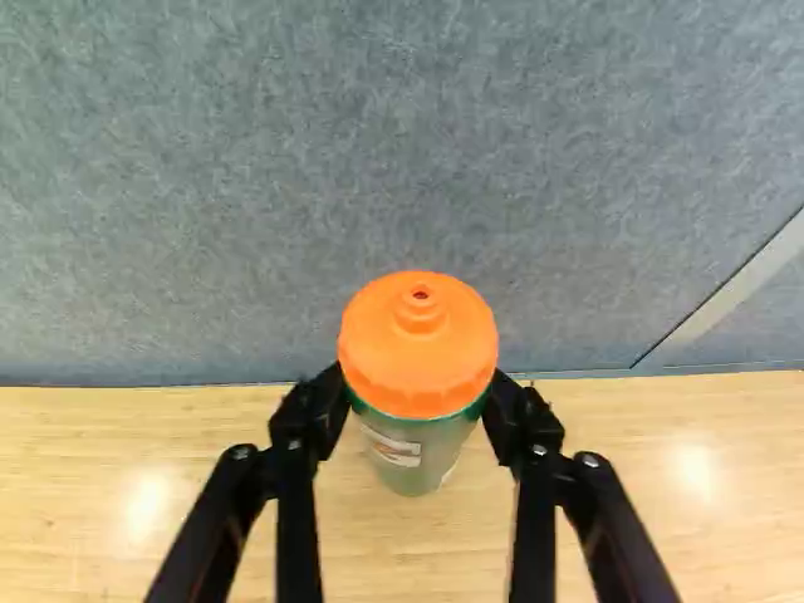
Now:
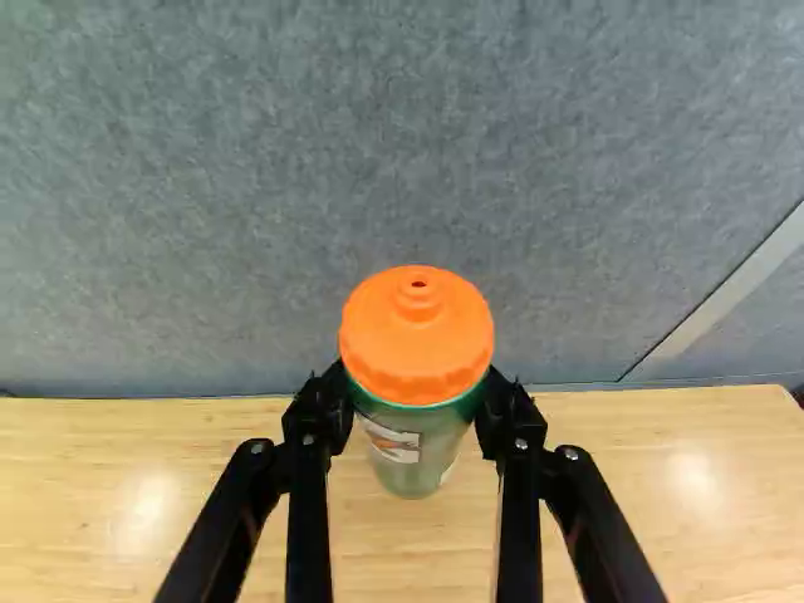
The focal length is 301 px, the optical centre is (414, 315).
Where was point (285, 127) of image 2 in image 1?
[256, 51]
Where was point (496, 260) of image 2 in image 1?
[506, 228]
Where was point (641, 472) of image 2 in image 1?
[658, 466]
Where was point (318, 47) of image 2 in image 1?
out of view
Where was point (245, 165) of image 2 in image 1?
[210, 102]
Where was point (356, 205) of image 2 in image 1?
[344, 156]
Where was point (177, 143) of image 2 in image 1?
[129, 75]
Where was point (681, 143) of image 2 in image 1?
[724, 84]
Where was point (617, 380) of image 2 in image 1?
[630, 366]
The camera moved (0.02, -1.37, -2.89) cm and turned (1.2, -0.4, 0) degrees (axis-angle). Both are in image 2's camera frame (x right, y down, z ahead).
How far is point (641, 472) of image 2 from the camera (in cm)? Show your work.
In image 1: (658, 466)
Lens distortion: small
With the camera's turn undone = (658, 466) rotated by (-1.2, 0.4, 0) degrees = (664, 475)
Shift in x = 664 - 641 = 23 px
Pixels from centre = 664 - 414 = 250 px
Depth = (focal length × move right - pixels from centre × move ahead) / shift = (301 × 0.02 - 250 × (-2.89)) / 23 = (6.02 - (-722.5)) / 23 = 728.52 / 23 = 31.7 cm
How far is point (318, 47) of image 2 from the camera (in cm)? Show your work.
In image 1: out of view, so can't triangulate
Depth by eye ≈ 14.1 cm
